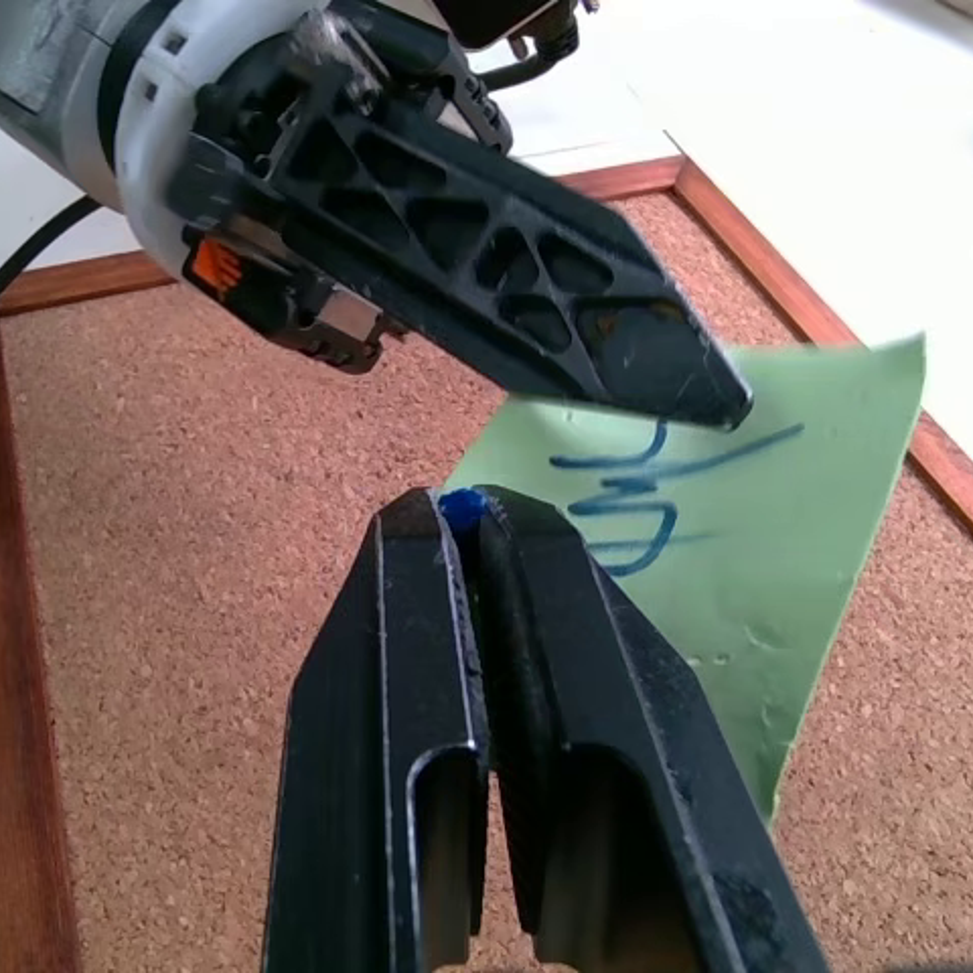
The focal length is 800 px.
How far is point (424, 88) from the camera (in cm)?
13.4
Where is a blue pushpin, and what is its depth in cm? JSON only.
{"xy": [461, 509], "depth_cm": 8.9}
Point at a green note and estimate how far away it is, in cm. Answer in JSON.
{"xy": [726, 509], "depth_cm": 11.5}
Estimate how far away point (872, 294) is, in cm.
28.1
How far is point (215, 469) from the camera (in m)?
0.235
